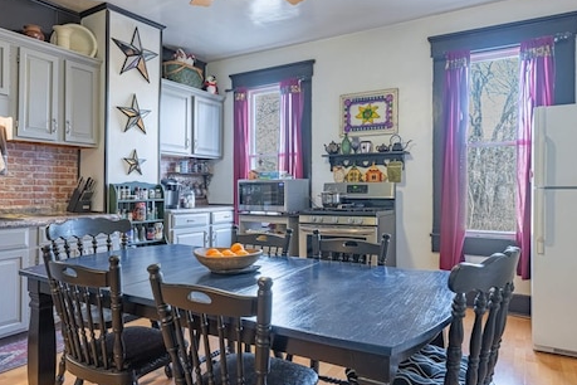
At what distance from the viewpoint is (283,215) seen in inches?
177

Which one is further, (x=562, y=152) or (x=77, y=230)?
(x=562, y=152)

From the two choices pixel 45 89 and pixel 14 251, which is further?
pixel 45 89

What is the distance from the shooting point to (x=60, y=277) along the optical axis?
1.62 m

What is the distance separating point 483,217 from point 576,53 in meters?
1.58

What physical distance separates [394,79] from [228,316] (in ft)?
12.5

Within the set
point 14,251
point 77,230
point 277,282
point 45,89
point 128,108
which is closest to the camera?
point 277,282

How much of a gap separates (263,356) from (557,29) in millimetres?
3910

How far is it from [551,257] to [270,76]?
3.52 metres

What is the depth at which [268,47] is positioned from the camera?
16.9ft

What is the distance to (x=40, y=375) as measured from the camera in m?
2.00

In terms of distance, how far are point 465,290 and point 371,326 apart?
296 mm

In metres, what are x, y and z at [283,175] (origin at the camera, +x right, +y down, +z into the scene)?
(-0.06, -0.20, 4.90)

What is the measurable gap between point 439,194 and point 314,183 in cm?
136

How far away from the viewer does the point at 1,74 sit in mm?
3173

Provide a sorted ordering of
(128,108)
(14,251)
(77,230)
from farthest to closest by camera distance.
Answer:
(128,108) > (14,251) > (77,230)

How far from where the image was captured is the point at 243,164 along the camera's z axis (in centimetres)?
537

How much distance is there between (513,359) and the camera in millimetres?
2971

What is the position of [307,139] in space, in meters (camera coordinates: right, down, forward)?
(0.21, -0.62, 4.94)

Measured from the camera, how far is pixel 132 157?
4174mm

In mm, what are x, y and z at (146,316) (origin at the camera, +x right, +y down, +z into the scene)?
(-550, 478, 1612)

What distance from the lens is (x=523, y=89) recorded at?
3.85 metres

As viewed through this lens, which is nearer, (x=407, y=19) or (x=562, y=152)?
(x=562, y=152)
